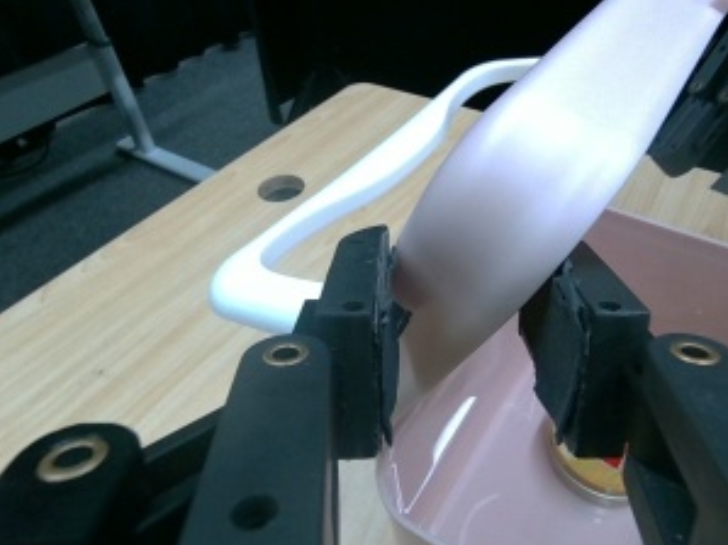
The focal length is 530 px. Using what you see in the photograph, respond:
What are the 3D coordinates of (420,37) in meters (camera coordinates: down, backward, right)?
(-0.556, -1.248, 0.135)

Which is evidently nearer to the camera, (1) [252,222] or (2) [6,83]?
(1) [252,222]

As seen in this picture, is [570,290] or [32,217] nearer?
[570,290]

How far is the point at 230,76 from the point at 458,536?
94.86 inches

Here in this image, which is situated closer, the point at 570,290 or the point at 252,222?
the point at 570,290

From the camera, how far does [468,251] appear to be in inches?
3.68

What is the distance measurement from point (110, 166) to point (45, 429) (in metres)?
1.786

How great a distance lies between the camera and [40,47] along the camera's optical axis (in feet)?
5.931

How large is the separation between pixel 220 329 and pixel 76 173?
180.0cm

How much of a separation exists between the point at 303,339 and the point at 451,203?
1.44 inches

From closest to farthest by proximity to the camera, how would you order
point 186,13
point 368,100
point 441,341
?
point 441,341, point 368,100, point 186,13

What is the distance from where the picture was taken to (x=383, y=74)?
140.8 centimetres

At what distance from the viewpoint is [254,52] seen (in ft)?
8.384

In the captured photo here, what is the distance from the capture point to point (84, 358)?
0.430m

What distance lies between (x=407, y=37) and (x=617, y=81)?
1299mm

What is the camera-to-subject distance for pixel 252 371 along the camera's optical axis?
7.2 cm

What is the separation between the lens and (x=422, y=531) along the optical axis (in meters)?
0.185

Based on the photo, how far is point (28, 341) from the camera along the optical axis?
45.0 centimetres

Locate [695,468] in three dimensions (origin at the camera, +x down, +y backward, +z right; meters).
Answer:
(0.022, -0.056, 0.038)

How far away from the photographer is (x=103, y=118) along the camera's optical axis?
2.242m

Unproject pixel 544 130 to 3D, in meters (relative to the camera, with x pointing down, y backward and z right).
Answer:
(-0.024, -0.088, 0.031)

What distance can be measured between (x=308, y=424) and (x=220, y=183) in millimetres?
560

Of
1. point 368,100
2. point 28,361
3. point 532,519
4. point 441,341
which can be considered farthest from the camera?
point 368,100
